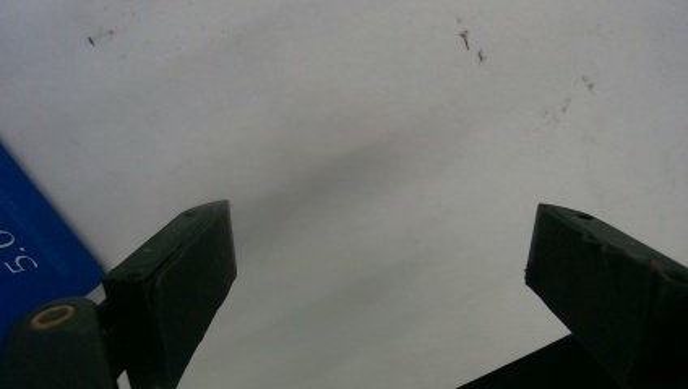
Can you tell how far point (599, 21) is from the camera? Reply in plain English. -> It's 148 mm away.
Compute the norm of the vector from point (437, 175) to point (273, 182). Reply in plain English. -> 73 mm or so.
How far is point (576, 38) from where the picture was taken? Reply in plain English. -> It's roughly 149 mm from the lens.
How far off is point (156, 60) from whoever took this picture? Reply in plain English. -> Its depth is about 135 mm.
